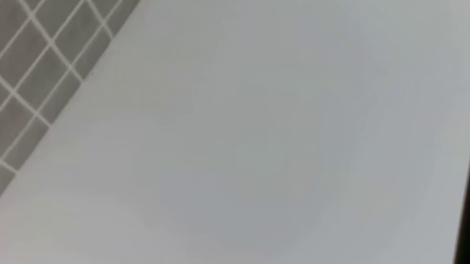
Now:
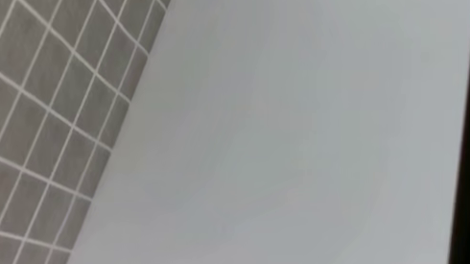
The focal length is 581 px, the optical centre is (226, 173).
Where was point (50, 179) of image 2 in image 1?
[14, 89]
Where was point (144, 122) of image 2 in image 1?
[124, 61]
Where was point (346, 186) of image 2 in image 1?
[311, 171]
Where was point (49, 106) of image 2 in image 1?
[34, 12]
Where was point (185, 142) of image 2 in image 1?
[161, 91]
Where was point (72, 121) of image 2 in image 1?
[52, 36]
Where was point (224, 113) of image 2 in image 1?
[208, 72]
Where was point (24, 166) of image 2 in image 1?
out of view
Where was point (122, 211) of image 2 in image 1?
[80, 144]
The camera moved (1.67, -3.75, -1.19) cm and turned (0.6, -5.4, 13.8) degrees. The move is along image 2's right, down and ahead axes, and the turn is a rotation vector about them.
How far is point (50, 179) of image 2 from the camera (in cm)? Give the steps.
Same point in image 1: (14, 89)
Lens distortion: small
With the camera's turn undone = (14, 89) rotated by (-0.6, 5.4, -13.8) degrees = (61, 142)
Shift in y = 142 - 179 = -37 px
Pixels from centre = 142 - 173 = -31 px
Depth = (focal length · move down - pixels from centre · move ahead) / shift = (581 · (-3.75) - (-31) · (-1.19)) / (-37) = (-2178.75 - 36.89) / (-37) = -2215.64 / (-37) = 59.9 cm
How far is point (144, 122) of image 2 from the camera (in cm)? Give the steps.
Same point in image 1: (124, 61)
Lens distortion: small
With the camera's turn undone = (124, 61) rotated by (-0.6, 5.4, -13.8) degrees = (157, 89)
Shift in y = 89 - 122 = -33 px
Pixels from centre = 89 - 173 = -84 px
Depth = (focal length · move down - pixels from centre · move ahead) / shift = (581 · (-3.75) - (-84) · (-1.19)) / (-33) = (-2178.75 - 99.96) / (-33) = -2278.71 / (-33) = 69.1 cm
